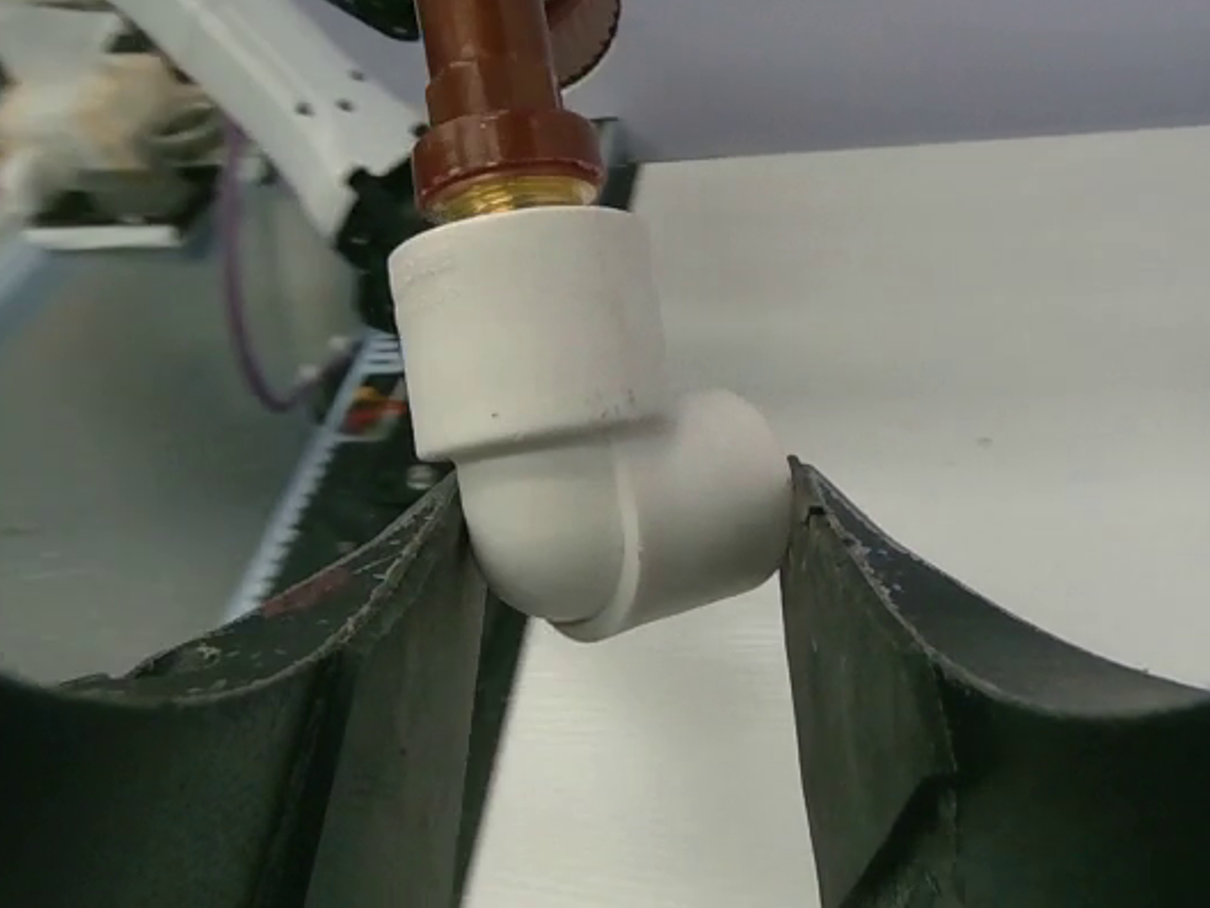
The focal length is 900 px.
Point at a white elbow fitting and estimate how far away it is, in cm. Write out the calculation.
Pixel: (625, 502)
Edges: (473, 221), (687, 610)
Size in pixels = sqrt((687 - 473)^2 + (610 - 221)^2) = 444 px
Physical size ≈ 6.1 cm
Depth = focal length * physical size / size in pixels = 900 * 6.1 / 444 = 12.4 cm
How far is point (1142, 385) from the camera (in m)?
0.467
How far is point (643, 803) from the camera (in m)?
0.356
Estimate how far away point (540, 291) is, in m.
0.116
